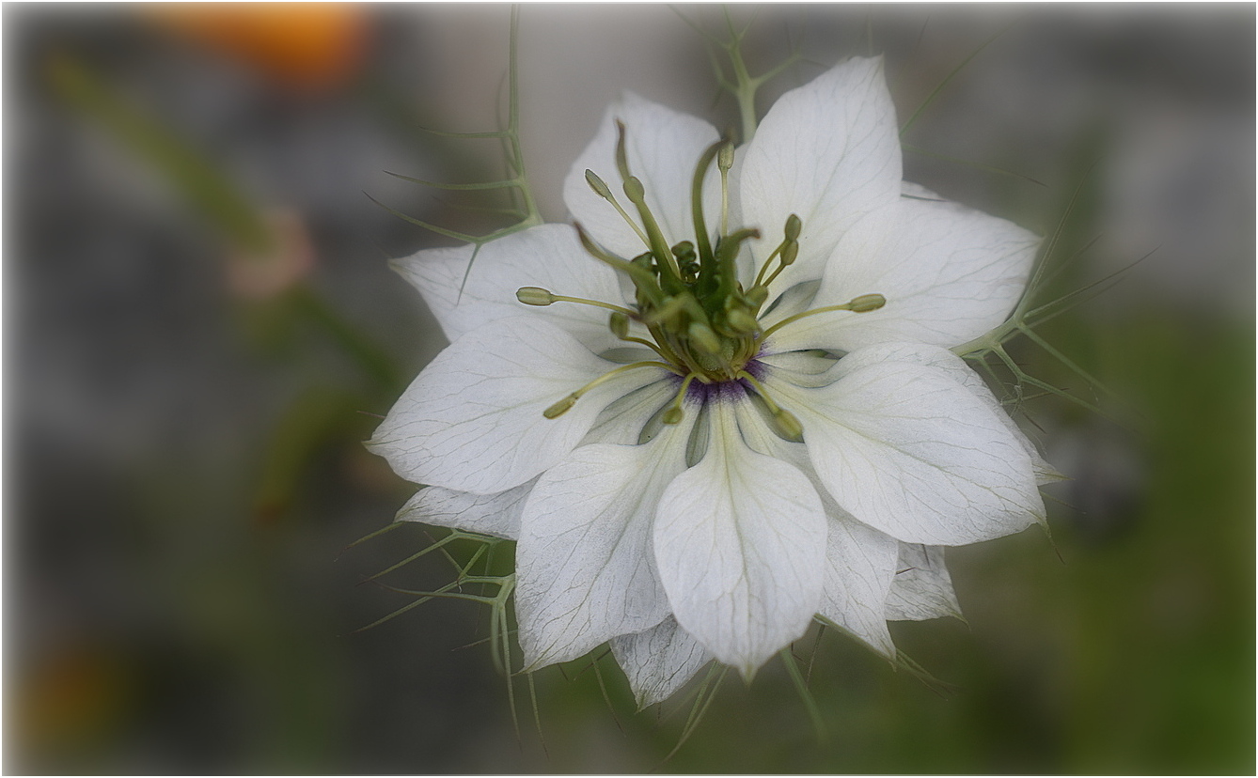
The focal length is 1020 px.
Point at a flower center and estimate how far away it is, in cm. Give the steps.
Location: (692, 289)
Edges: (589, 171), (800, 432)
Size in pixels = √((800 − 589)² + (432 − 171)²) = 336 px
Physical size ≈ 2.2 cm
Depth = focal length × physical size / size in pixels = 1020 × 2.2 / 336 = 6.7 cm
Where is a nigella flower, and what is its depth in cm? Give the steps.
Location: (722, 391)
Edges: (400, 517), (1034, 241)
Size in pixels = √((1034 − 400)² + (517 − 241)²) = 691 px
Physical size ≈ 4.6 cm
Depth = focal length × physical size / size in pixels = 1020 × 4.6 / 691 = 6.8 cm
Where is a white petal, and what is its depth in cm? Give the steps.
Location: (498, 406)
Edges: (380, 454), (657, 368)
Size in pixels = √((657 − 380)² + (454 − 368)²) = 290 px
Physical size ≈ 2.0 cm
Depth = focal length × physical size / size in pixels = 1020 × 2.0 / 290 = 7.0 cm
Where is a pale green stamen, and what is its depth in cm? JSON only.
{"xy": [849, 305], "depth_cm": 6.5}
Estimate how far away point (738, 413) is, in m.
0.070
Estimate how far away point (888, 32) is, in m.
0.093
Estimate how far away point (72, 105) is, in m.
0.098
